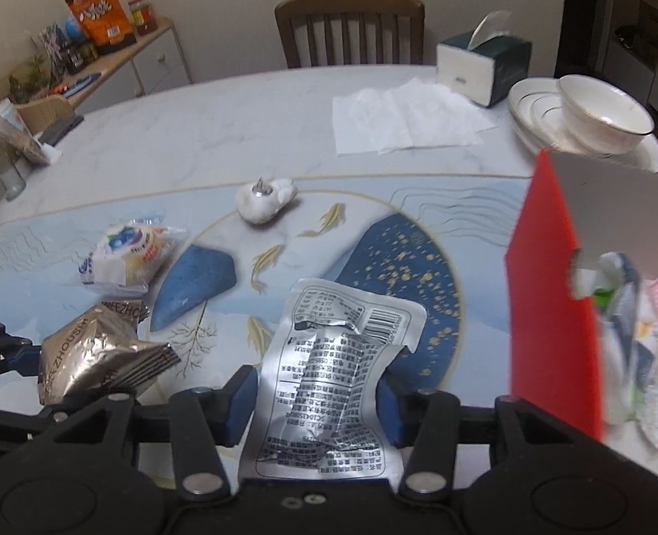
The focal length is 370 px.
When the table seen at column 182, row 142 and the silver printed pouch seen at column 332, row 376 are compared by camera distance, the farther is the table.
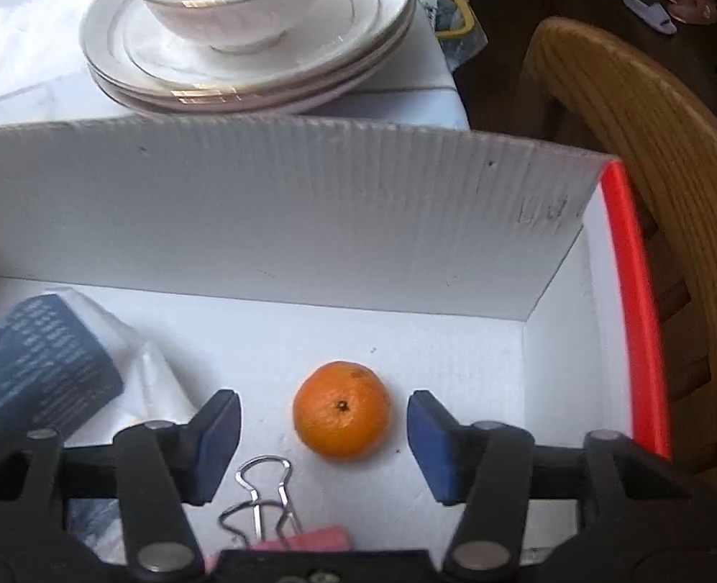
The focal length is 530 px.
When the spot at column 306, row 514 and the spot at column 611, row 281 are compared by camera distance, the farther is the spot at column 306, row 514.
